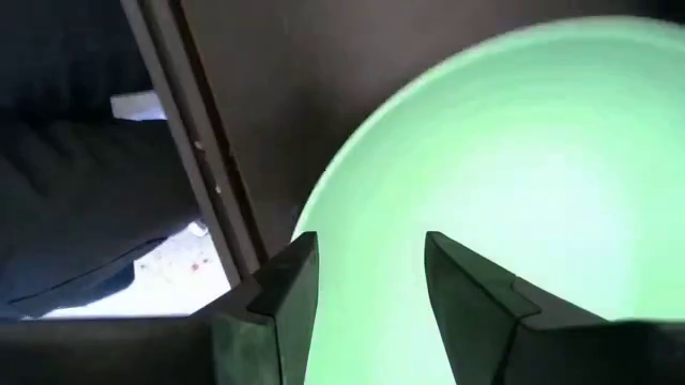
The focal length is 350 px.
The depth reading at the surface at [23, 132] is thirty-four centimetres.
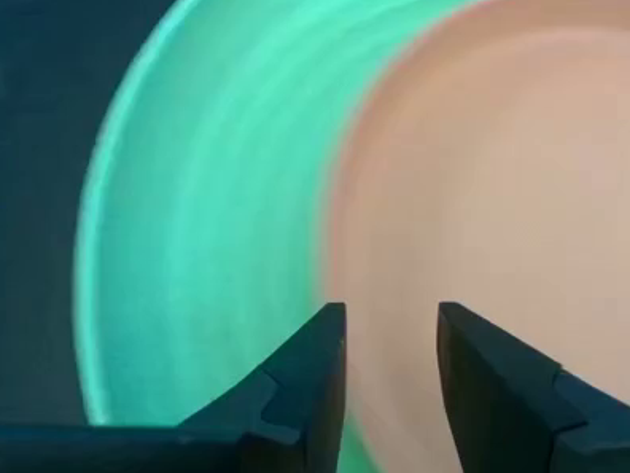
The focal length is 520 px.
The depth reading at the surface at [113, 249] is fifteen centimetres.
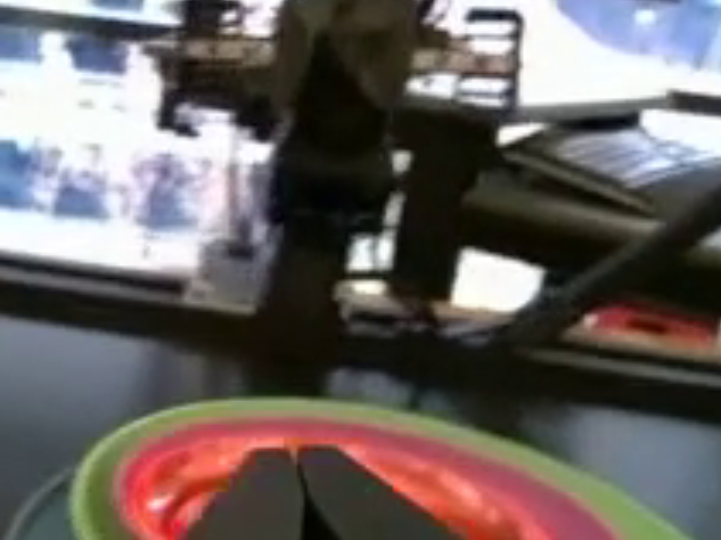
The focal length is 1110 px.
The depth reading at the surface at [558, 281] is one hundred seven centimetres.
